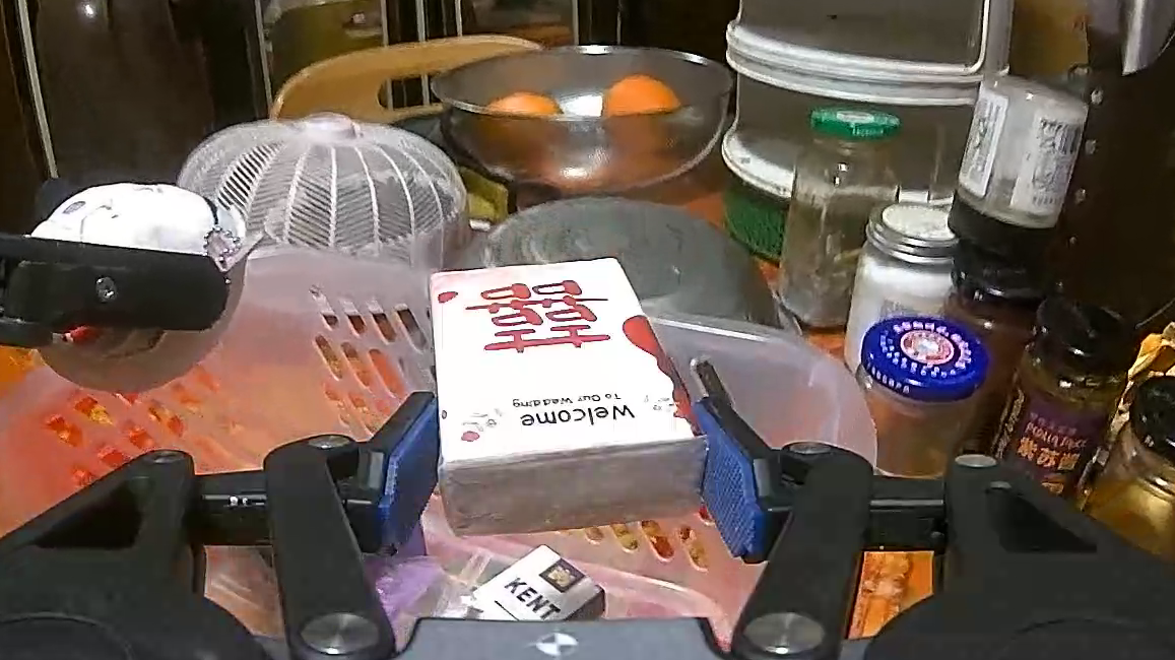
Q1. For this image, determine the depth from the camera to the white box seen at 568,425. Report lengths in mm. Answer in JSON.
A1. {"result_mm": 122}

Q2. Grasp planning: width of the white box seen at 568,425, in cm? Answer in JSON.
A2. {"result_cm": 4.3}

